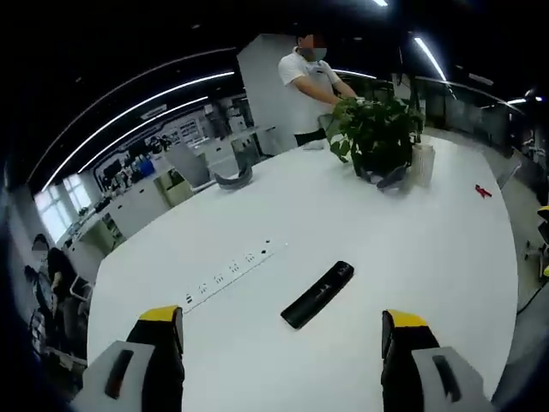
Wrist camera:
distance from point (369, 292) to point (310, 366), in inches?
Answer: Around 6.2 inches
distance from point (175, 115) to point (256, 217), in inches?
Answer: Around 182.9 inches
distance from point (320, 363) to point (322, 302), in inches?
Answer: Around 4.2 inches
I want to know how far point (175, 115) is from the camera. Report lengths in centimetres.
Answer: Around 339.6 centimetres
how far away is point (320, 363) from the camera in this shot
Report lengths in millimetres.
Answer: Around 194 millimetres
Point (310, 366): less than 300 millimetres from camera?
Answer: Yep
